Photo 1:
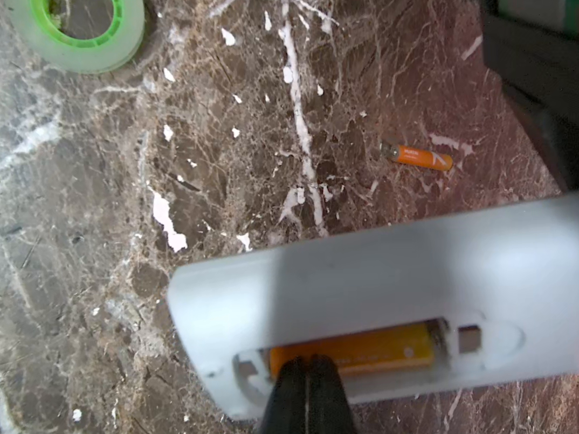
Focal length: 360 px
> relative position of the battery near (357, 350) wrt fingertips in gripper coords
Right by 1.4 cm; up by 0.8 cm; forward by 0.2 cm
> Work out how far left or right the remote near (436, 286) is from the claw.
Right by 2.9 cm
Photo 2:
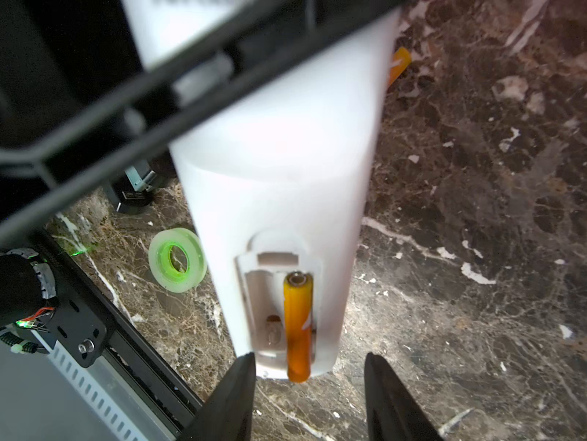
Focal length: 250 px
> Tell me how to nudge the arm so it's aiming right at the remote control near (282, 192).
Left by 0.5 cm; up by 6.8 cm
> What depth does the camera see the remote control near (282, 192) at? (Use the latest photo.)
5.8 cm
